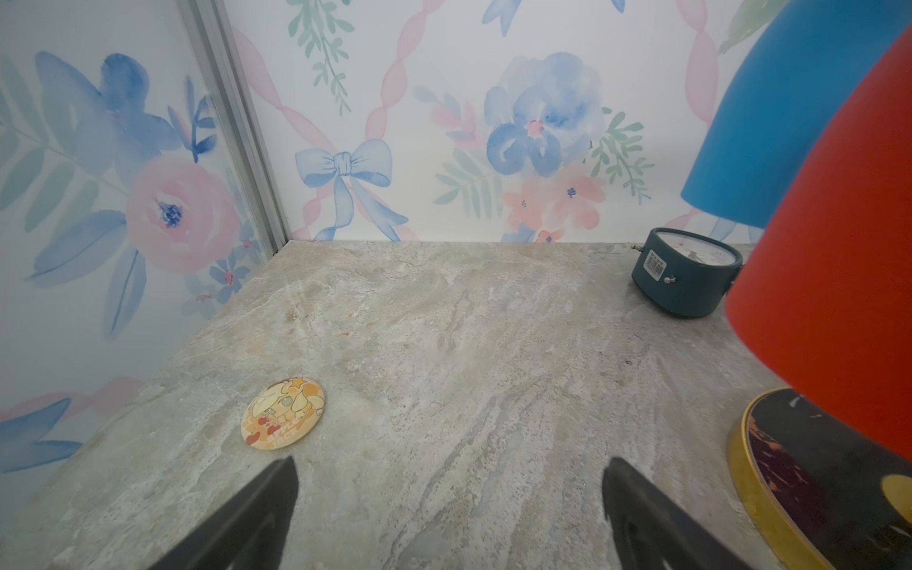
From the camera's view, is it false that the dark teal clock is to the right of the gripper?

no

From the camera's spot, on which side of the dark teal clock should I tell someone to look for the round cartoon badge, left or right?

left

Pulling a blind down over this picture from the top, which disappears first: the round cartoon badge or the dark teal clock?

the dark teal clock

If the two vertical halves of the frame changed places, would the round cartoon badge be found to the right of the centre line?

yes

